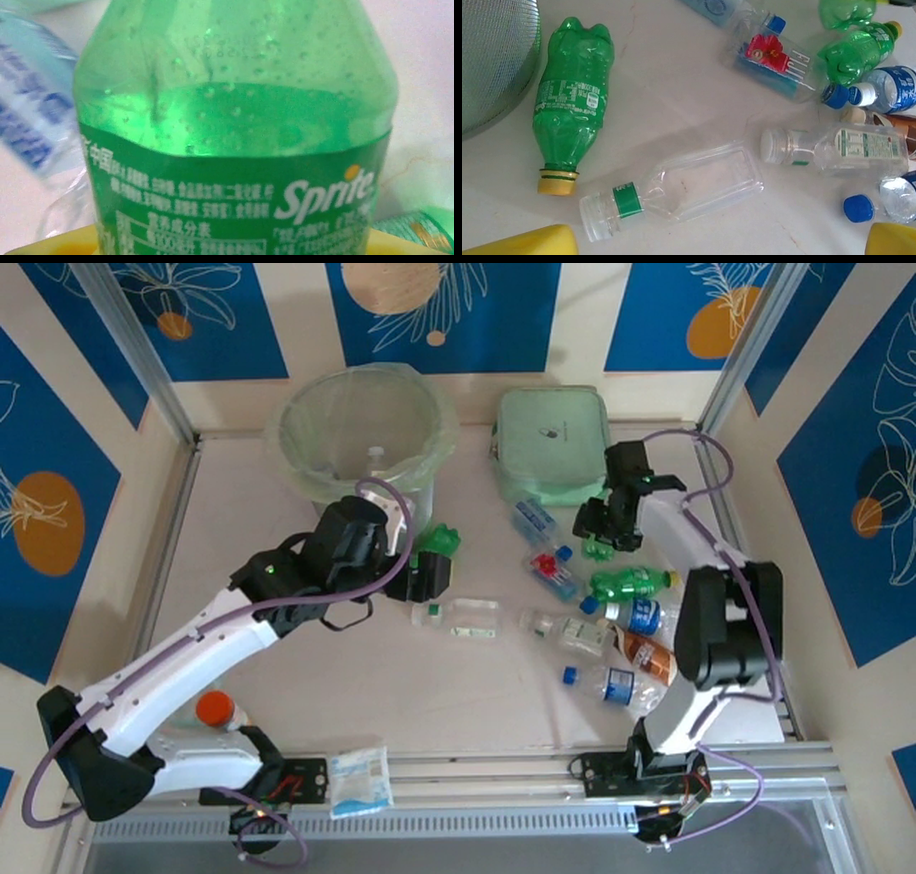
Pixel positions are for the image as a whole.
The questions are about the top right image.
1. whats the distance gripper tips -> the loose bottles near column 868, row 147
About 32.0 centimeters
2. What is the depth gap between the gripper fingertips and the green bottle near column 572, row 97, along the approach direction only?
About 19.2 centimeters
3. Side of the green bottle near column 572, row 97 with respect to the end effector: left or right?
Left
